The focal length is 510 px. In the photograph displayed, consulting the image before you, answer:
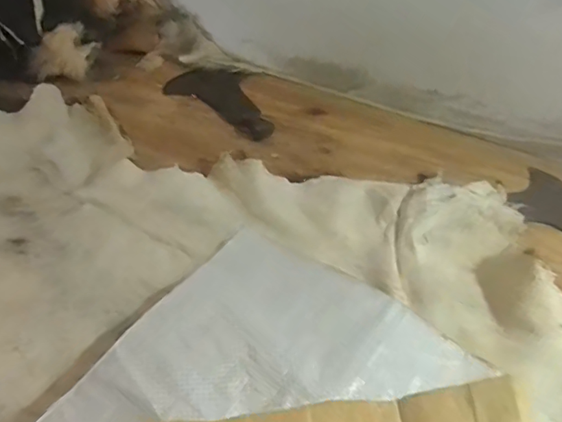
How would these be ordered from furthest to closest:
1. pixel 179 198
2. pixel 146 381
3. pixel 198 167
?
pixel 198 167 → pixel 179 198 → pixel 146 381

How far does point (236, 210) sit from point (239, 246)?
47 millimetres

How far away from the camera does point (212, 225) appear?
0.480 metres

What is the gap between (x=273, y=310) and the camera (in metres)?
0.423

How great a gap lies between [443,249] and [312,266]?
0.431 feet

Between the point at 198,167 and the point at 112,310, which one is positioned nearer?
the point at 112,310

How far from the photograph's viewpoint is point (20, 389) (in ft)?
1.175

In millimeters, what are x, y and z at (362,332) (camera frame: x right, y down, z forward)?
(65, 97, 414)

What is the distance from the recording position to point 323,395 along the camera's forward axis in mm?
373

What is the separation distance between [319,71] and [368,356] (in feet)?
1.392

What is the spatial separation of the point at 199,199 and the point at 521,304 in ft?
0.992

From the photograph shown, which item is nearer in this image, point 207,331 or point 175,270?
point 207,331

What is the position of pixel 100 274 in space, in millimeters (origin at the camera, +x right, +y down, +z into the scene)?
(-158, 55, 438)

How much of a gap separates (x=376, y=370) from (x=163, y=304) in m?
0.173

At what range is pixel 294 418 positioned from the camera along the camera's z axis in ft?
1.163

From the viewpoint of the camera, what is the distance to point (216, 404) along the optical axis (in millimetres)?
356

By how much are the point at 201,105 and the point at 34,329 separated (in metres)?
0.350

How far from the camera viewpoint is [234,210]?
504 mm

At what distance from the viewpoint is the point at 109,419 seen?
0.334 meters

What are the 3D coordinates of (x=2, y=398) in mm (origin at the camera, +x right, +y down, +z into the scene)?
(-197, 133, 352)

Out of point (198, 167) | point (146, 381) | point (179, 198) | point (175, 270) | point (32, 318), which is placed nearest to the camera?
point (146, 381)

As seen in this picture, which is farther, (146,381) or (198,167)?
(198,167)

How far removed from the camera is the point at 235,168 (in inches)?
21.13
